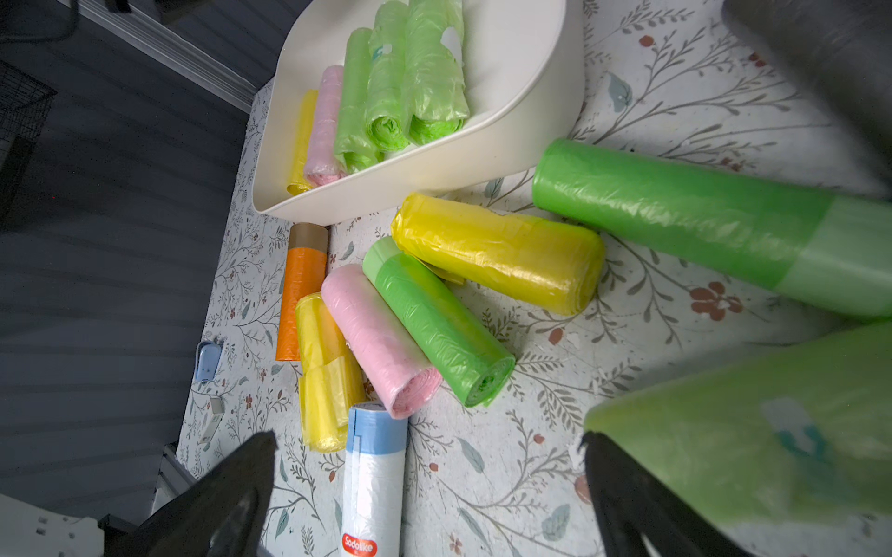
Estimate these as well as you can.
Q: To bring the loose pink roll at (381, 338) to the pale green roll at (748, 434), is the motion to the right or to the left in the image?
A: right
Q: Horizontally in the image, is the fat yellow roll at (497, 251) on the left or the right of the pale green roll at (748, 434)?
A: left
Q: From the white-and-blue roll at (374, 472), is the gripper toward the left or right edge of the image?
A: right
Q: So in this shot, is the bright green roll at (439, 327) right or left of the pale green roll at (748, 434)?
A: left
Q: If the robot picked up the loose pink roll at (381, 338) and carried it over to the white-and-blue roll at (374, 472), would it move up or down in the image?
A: down
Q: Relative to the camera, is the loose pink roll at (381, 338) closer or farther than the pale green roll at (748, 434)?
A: farther
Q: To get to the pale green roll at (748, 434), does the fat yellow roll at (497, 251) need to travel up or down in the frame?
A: down
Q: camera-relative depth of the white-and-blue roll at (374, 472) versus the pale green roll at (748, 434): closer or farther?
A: farther
